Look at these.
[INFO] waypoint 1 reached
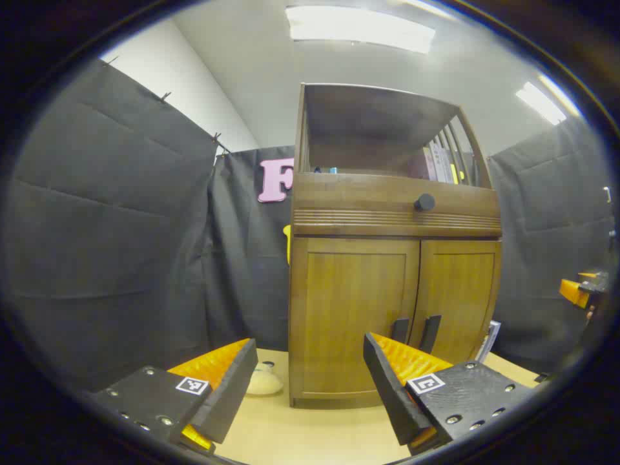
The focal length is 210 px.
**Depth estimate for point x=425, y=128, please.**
64.3 centimeters.

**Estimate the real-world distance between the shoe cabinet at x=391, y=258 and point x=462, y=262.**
19.3 centimeters.

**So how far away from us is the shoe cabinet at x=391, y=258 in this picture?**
39.9 centimeters.

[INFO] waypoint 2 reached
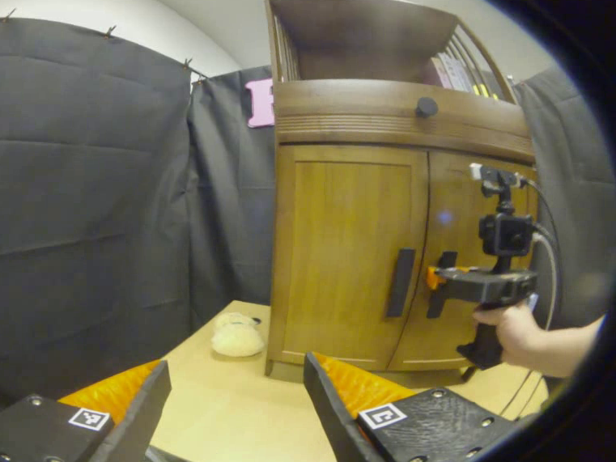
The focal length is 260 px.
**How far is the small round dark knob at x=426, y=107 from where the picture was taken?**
34.8 centimeters.

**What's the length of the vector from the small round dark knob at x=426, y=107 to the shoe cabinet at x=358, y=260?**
30.6 centimeters.

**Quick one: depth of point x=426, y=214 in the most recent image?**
38.9 centimeters.

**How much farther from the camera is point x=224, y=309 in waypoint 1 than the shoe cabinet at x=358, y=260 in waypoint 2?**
67.7 centimeters.

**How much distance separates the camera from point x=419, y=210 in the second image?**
38.9 centimeters.

